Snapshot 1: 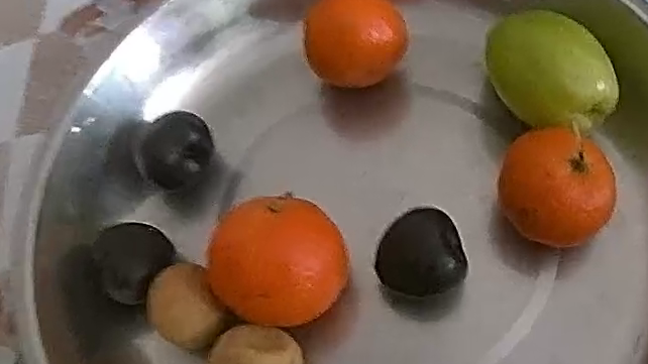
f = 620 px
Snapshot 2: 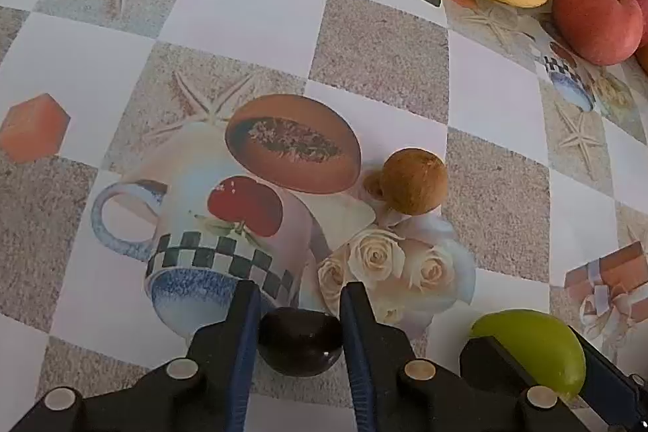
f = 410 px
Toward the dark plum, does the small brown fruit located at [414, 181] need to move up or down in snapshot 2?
down
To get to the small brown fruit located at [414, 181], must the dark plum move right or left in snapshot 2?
right
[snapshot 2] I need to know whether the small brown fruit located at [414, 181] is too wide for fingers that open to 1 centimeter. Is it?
yep
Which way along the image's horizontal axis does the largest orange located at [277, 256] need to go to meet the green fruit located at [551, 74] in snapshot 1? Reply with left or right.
right
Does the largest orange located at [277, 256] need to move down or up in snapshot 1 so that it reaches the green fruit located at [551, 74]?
up
